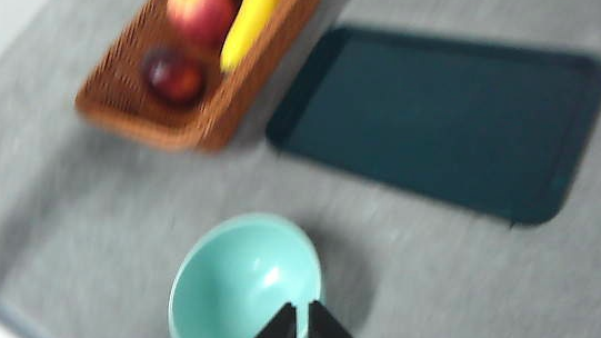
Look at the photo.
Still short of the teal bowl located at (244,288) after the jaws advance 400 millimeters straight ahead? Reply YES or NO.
NO
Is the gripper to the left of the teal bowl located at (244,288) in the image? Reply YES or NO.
NO
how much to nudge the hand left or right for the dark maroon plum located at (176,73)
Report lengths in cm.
12.6 to the left
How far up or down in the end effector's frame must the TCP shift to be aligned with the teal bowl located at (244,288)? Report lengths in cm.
14.9 down
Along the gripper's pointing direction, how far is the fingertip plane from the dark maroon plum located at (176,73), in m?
0.416
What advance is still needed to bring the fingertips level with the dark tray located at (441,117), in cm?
31.8
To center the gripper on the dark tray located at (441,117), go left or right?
right
